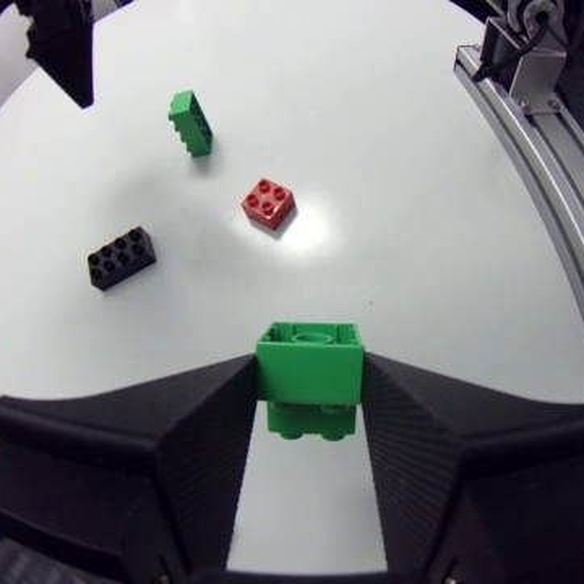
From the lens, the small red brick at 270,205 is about 11.6in away.
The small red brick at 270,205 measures 1.5in across.
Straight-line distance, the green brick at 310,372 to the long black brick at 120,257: 10.0in.
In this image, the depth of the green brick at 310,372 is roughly 4.1in.
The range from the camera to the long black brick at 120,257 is 11.7in.
